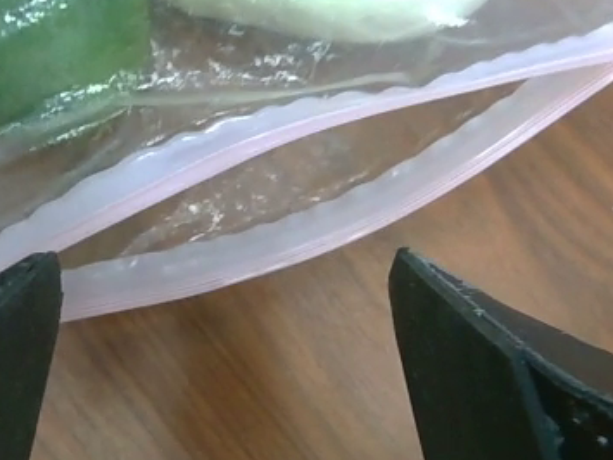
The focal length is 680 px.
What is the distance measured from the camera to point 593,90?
0.265m

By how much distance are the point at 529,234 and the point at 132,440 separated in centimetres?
16.1

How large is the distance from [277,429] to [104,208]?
0.106 metres

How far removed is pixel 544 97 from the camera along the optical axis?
25.6 centimetres

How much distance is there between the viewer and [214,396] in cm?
24.0

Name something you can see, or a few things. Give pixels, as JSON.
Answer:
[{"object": "zip-top bag", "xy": [183, 132]}]

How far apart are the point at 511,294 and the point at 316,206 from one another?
0.078 metres

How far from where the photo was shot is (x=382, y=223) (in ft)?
0.825

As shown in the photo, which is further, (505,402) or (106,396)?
(106,396)

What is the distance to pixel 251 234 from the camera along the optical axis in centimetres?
24.1

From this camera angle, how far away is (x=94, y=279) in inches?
8.84

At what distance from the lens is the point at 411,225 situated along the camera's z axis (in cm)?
25.5

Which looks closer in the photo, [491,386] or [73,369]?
[491,386]

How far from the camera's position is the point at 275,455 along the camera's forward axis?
0.241m

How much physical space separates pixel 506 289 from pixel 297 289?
0.076 m

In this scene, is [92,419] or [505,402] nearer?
[505,402]

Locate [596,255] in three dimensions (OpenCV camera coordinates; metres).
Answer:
(0.106, 0.009, 0.263)

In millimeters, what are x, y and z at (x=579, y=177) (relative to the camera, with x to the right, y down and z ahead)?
(101, -20, 265)
